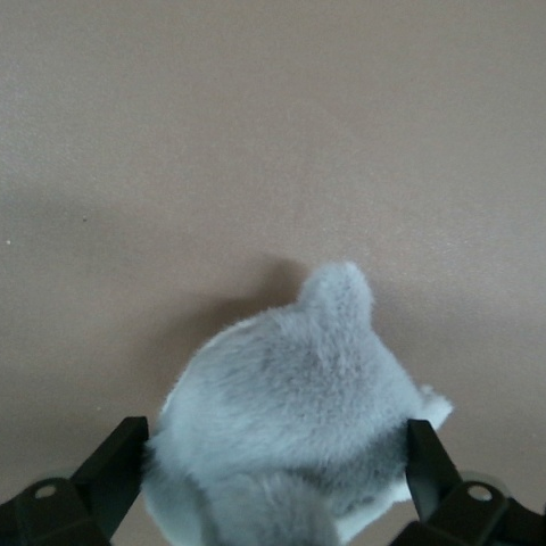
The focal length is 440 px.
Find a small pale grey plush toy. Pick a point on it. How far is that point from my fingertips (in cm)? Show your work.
Where the fingertips would meet: at (277, 444), depth ≈ 16.4 cm
Small pale grey plush toy: at (276, 444), depth ≈ 12.3 cm
Ahead = object depth − fingertip depth = 12.3 − 16.4 = -4.1 cm
Right of the fingertips ≈ 0.3 cm
Down from the fingertips ≈ -1.6 cm
Straight-line distance = √(ahead² + right² + down²) = √((-4.1)² + 0.3² + (-1.6)²) = 4.4 cm
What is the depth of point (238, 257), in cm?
17.0
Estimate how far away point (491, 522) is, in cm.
9.4
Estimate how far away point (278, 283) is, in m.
0.175
